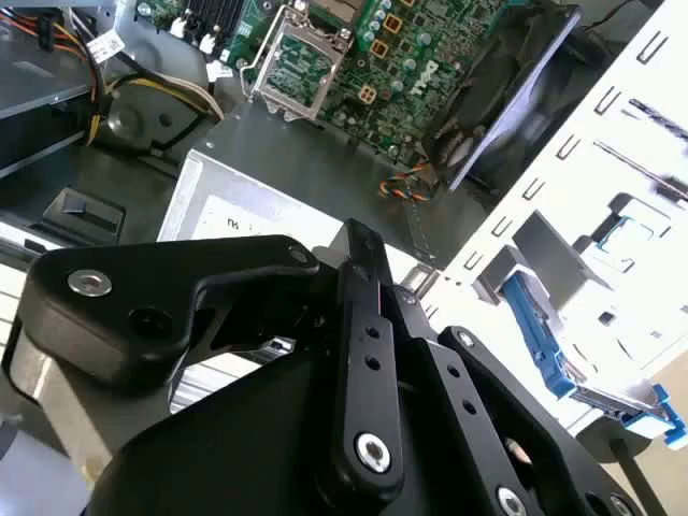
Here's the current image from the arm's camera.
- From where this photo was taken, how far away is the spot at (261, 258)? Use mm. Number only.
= 101
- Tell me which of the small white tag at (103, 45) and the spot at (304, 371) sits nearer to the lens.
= spot at (304, 371)
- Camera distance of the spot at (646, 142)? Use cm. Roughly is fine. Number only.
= 34
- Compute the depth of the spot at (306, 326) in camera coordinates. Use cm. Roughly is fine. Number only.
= 11
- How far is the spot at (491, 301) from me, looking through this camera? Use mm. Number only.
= 292
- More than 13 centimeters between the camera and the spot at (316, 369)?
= no
